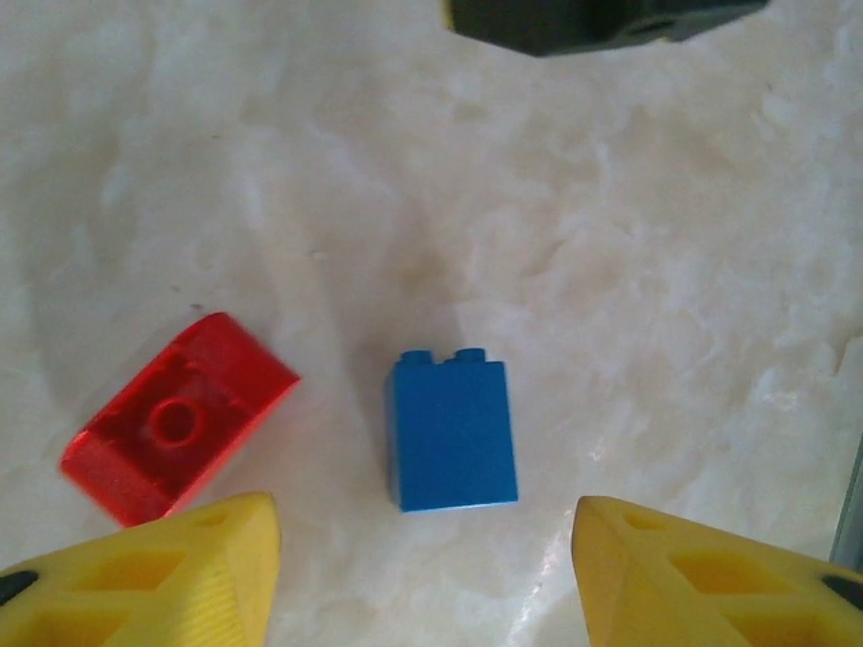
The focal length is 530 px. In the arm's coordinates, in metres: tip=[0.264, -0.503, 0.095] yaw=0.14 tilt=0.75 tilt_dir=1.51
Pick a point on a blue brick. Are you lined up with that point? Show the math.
Blue brick: at (448, 410)
Where the gripper would land if lowered vertically: (390, 505)
Error right in the image ≈ 0.015 m
Error up in the image ≈ 0.025 m
Image right, in the arm's axes = (cos(yaw), sin(yaw)) = (cos(0.14), sin(0.14)) = (0.990, 0.140)
Image up, in the arm's axes = (-sin(yaw), cos(yaw)) = (-0.140, 0.990)
Move = error right × image right + error up × image up = 0.015 × (0.990, 0.140) + 0.025 × (-0.140, 0.990) = (0.011, 0.027) m
Goal = tip + move = (0.264, -0.503) + (0.011, 0.027) = (0.275, -0.476) m
Length of the move = √(0.011² + 0.027²) = 0.029 m
Lined up (within 0.02 m)? 0.029 ≥ 0.02, so no
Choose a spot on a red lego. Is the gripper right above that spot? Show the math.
Red lego: at (186, 411)
Where the gripper would land if lowered vertically: (390, 505)
Error right in the image ≈ -0.056 m
Error up in the image ≈ 0.024 m
Image right, in the arm's axes = (cos(yaw), sin(yaw)) = (cos(0.14), sin(0.14)) = (0.990, 0.140)
Image up, in the arm's axes = (-sin(yaw), cos(yaw)) = (-0.140, 0.990)
Move = error right × image right + error up × image up = -0.056 × (0.990, 0.140) + 0.024 × (-0.140, 0.990) = (-0.059, 0.016) m
Goal = tip + move = (0.264, -0.503) + (-0.059, 0.016) = (0.205, -0.487) m
Length of the move = √((-0.059)² + 0.016²) = 0.061 m
Lined up (within 0.02 m)? 0.061 ≥ 0.02, so no
